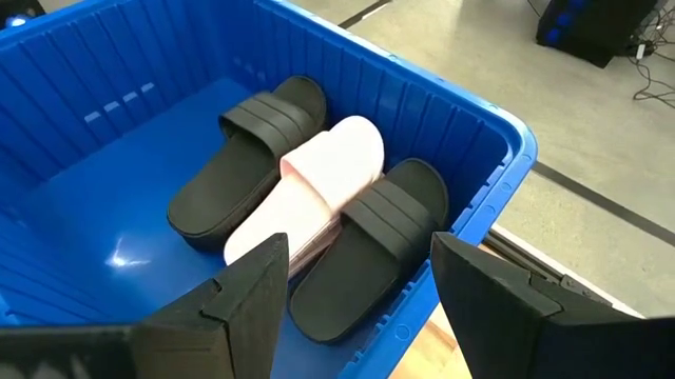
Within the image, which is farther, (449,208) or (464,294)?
(449,208)

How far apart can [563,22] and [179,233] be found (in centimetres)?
268.4

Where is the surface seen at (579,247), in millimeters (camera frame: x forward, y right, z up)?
(1501, 1067, -262)

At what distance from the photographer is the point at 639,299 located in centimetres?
137.6

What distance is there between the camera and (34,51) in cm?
43.7

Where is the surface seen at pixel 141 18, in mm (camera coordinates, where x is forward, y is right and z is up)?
(512, -292, 255)

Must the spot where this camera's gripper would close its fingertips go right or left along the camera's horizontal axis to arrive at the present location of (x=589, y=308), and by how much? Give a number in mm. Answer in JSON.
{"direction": "right", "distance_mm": 35}

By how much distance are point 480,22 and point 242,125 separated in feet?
8.81

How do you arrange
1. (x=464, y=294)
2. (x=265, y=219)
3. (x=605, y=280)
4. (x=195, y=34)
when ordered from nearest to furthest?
(x=464, y=294) → (x=265, y=219) → (x=195, y=34) → (x=605, y=280)

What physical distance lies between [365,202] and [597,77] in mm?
2552

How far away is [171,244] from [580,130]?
2.19 meters

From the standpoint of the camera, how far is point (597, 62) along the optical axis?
223.1cm

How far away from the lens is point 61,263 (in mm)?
445

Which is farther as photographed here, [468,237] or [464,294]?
[468,237]

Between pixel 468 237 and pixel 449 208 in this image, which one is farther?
pixel 449 208

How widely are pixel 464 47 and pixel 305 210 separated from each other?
237.6 cm

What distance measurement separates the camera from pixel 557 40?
2290mm

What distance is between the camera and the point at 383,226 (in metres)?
0.36

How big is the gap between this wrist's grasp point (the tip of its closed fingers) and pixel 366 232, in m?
0.27

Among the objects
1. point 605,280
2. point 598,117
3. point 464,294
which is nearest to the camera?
point 464,294

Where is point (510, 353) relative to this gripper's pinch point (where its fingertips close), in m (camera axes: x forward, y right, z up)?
(-0.039, 0.025, -0.015)

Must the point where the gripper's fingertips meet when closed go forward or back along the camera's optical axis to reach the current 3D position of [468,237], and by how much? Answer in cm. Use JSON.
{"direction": "forward", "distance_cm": 16.4}

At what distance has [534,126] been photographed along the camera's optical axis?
1.92m

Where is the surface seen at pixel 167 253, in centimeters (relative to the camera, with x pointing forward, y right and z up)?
(46.7, -23.0, -8.8)

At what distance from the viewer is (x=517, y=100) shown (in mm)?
2048

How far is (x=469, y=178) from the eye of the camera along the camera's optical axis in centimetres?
40.3

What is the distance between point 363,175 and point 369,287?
0.417 ft
